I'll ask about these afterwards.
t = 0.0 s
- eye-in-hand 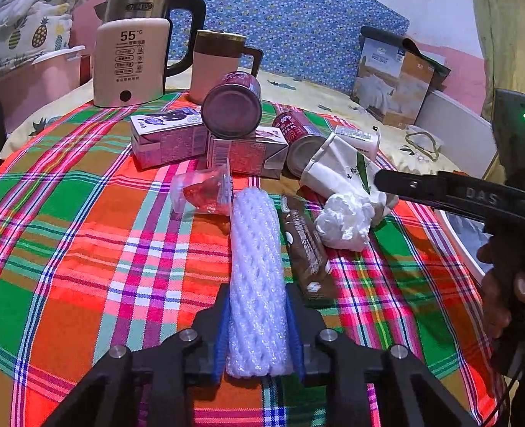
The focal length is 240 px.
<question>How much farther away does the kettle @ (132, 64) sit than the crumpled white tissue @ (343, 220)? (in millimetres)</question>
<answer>124 mm</answer>
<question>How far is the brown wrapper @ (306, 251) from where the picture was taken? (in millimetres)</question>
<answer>149 mm</answer>
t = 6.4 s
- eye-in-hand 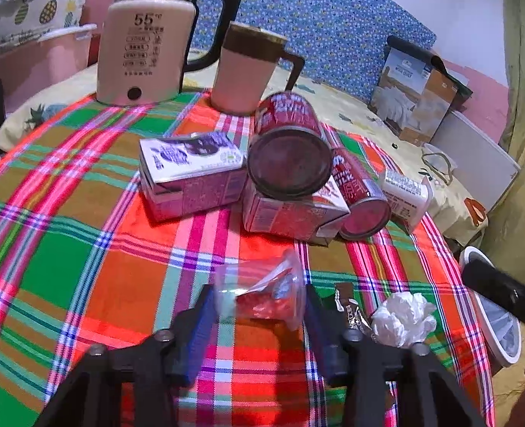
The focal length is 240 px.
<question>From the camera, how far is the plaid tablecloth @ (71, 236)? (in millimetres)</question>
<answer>115 mm</answer>
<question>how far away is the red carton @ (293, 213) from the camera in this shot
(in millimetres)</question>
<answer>157 mm</answer>
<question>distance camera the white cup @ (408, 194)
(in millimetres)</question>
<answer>226 mm</answer>
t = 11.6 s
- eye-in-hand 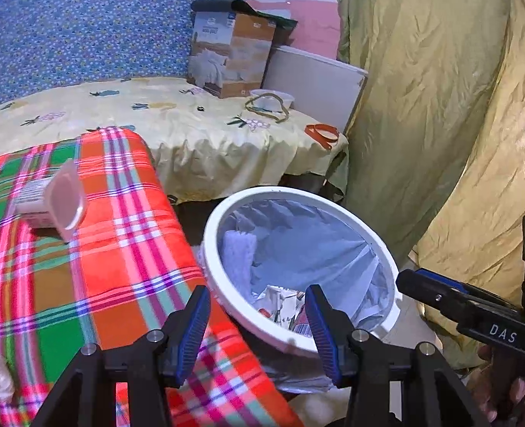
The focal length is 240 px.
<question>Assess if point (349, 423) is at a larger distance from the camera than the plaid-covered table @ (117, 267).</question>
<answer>No</answer>
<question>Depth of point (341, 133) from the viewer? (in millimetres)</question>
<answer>1061 mm</answer>
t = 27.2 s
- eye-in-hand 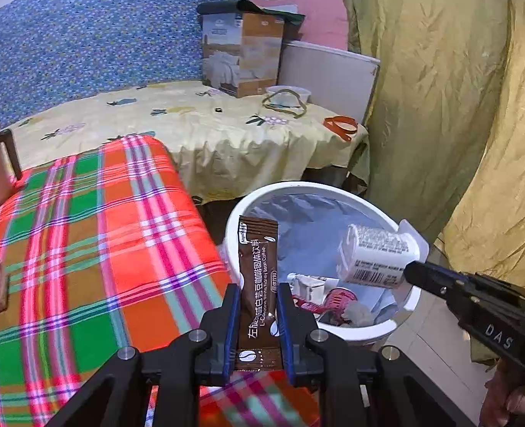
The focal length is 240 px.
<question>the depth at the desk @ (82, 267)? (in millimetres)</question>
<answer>176 mm</answer>
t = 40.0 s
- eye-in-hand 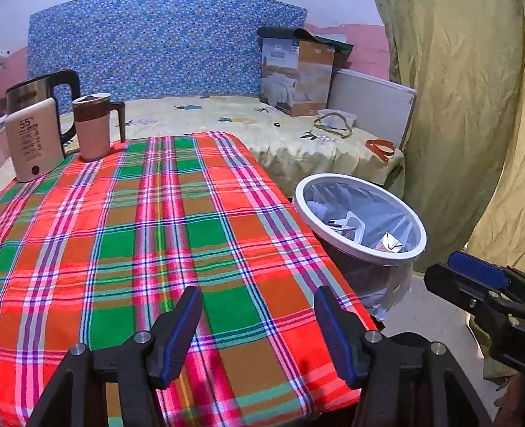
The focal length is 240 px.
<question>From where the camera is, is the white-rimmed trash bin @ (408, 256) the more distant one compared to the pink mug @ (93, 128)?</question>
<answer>No</answer>
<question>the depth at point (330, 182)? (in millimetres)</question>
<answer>461 mm</answer>
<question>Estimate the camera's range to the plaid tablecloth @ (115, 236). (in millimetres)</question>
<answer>241 mm</answer>
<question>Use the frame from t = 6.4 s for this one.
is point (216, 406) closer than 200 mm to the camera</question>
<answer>Yes</answer>
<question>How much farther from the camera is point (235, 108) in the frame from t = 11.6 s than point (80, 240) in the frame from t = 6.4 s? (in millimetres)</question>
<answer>827 mm</answer>
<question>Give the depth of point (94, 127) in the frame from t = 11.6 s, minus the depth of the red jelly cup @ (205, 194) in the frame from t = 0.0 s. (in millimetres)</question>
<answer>386 mm</answer>
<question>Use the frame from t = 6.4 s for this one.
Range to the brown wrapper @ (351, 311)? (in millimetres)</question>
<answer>132 mm</answer>
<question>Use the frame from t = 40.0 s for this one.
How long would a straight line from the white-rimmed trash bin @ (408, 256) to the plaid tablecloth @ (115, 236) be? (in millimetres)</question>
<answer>382 mm</answer>
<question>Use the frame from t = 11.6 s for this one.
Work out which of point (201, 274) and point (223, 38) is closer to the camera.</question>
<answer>Point (201, 274)</answer>
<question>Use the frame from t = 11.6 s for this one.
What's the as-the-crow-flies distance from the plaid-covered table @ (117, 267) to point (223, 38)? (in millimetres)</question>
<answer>1229 mm</answer>
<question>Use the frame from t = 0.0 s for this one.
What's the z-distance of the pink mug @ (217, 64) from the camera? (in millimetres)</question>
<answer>327 mm</answer>
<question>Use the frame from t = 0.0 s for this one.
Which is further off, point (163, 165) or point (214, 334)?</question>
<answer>Point (163, 165)</answer>
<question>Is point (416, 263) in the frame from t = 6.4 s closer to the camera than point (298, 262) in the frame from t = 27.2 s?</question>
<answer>Yes</answer>
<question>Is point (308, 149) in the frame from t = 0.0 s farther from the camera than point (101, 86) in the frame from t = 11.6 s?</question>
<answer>No</answer>
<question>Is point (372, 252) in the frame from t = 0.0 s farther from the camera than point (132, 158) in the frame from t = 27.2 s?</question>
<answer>No</answer>
